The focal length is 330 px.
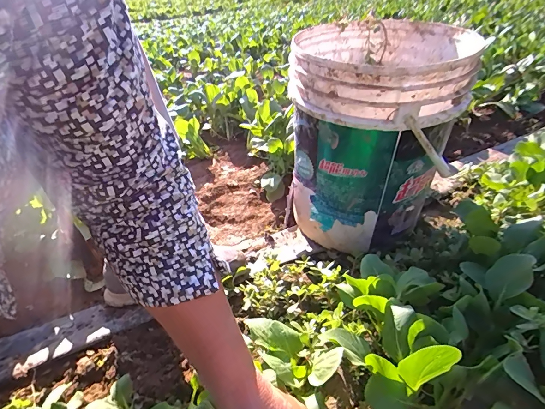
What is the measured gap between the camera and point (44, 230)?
2.065 feet

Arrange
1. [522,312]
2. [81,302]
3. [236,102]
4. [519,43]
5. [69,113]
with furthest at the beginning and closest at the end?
[519,43] > [236,102] > [81,302] > [522,312] > [69,113]

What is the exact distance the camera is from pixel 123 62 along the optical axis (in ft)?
0.768

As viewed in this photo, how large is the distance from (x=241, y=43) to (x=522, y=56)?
4.813 ft

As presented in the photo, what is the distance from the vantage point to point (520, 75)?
1247 mm

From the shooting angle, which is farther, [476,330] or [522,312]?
[476,330]

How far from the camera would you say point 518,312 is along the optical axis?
34.8 centimetres

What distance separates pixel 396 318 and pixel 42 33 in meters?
0.412

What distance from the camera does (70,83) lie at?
0.692 ft

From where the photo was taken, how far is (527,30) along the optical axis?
171.2 cm

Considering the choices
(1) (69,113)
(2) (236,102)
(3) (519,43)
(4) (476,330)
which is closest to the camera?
(1) (69,113)

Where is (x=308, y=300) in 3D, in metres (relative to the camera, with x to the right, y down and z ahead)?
(0.059, 0.161, 0.545)

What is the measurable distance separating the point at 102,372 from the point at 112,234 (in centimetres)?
29.3

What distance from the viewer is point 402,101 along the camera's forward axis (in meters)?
0.461

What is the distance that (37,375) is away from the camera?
460 mm

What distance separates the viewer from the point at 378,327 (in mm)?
471

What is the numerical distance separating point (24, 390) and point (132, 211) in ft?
1.264

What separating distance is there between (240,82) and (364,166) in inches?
35.97

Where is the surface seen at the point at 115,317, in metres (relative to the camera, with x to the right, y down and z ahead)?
(-0.270, 0.194, 0.543)

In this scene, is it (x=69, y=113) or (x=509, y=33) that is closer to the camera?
(x=69, y=113)

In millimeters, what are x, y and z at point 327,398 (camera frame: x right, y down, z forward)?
(69, 247, 412)

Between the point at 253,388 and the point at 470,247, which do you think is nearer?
the point at 253,388

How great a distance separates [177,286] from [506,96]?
55.51 inches
